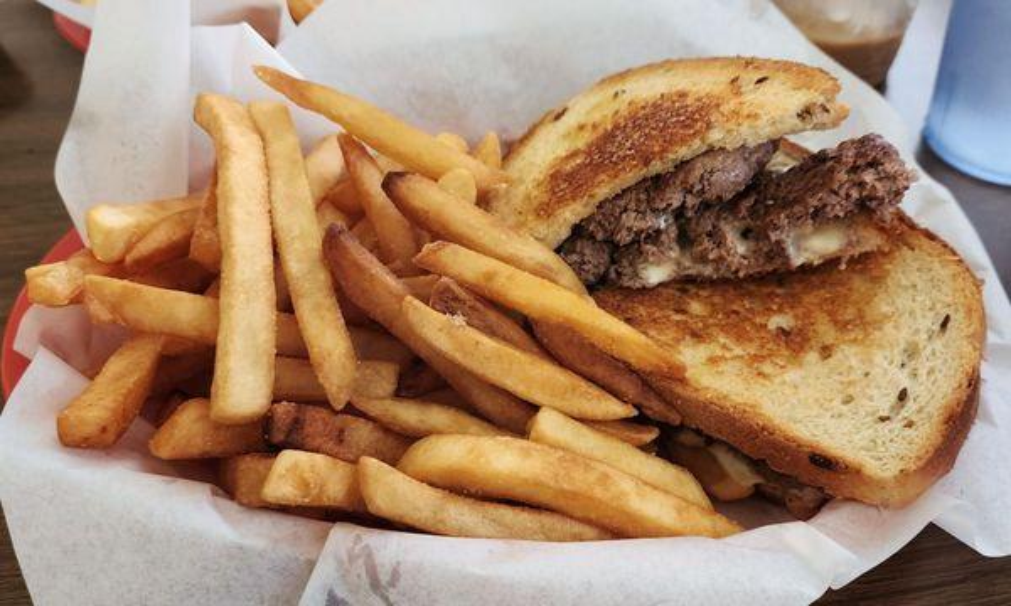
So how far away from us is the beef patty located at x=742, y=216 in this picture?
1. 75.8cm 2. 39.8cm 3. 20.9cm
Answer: 2.
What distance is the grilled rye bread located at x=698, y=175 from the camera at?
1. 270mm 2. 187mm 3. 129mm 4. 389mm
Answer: 4.
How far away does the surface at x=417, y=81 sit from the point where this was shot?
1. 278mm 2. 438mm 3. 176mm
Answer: 2.
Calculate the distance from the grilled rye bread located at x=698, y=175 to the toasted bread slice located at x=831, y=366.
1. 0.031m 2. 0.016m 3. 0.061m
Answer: 3.
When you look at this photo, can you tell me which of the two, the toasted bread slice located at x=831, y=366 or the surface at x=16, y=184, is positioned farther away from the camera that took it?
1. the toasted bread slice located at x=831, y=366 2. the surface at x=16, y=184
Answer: 2.
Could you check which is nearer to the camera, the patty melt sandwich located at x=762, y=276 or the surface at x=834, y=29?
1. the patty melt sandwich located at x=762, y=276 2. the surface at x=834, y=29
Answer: 1.
